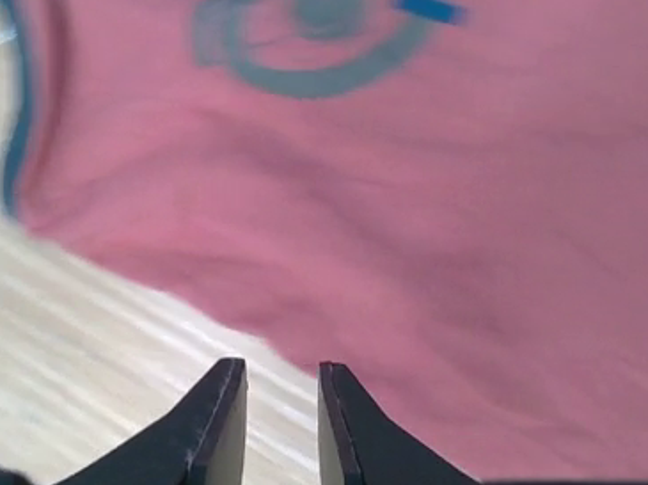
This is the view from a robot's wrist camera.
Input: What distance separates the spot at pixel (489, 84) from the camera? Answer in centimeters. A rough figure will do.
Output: Estimated at 26 cm.
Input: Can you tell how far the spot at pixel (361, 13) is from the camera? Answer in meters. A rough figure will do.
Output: Looks like 0.28 m.
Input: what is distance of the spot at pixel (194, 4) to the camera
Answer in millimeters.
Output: Roughly 304 mm.
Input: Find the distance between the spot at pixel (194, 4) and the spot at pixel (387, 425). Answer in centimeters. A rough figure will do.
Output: Roughly 25 cm.
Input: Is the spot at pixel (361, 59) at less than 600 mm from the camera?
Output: Yes.
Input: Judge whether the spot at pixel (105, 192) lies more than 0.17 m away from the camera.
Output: Yes.
